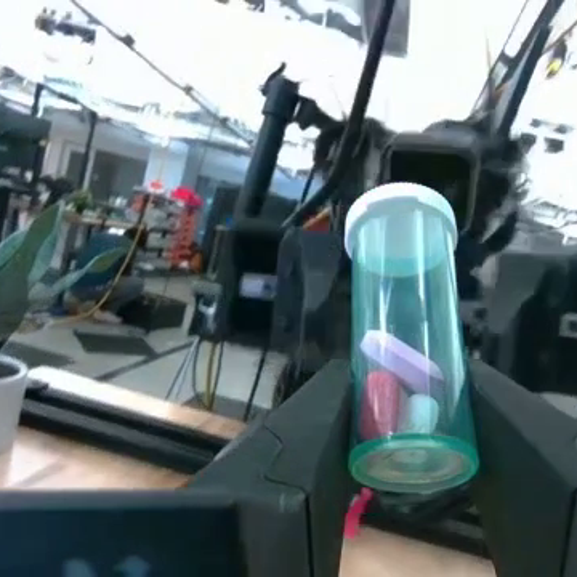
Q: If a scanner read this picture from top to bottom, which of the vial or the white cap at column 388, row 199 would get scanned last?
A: The vial
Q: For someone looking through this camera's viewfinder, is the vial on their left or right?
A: Right
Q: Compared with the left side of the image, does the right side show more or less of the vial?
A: More
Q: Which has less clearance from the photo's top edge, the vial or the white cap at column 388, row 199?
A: The white cap
